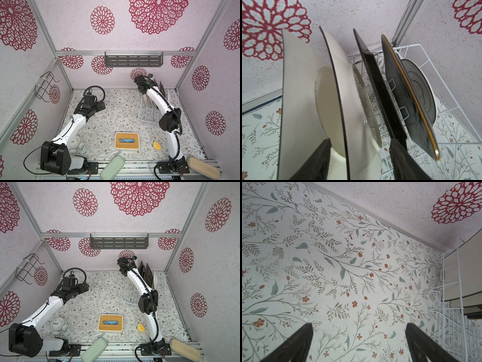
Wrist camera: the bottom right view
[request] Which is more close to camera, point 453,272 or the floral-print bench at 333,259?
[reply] The floral-print bench at 333,259.
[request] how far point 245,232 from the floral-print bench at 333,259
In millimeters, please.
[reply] 208 mm.
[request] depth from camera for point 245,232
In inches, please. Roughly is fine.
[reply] 9 in.
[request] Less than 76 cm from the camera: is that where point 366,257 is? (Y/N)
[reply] Y.
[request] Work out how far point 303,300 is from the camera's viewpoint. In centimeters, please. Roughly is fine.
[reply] 24 cm.
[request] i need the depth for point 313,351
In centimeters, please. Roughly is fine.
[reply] 22 cm.
